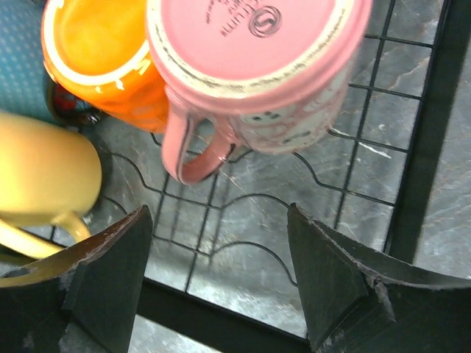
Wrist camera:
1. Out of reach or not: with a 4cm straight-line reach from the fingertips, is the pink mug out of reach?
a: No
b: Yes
b
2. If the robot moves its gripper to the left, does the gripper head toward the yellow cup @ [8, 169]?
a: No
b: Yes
b
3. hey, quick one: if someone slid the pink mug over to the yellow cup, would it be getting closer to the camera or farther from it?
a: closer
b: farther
b
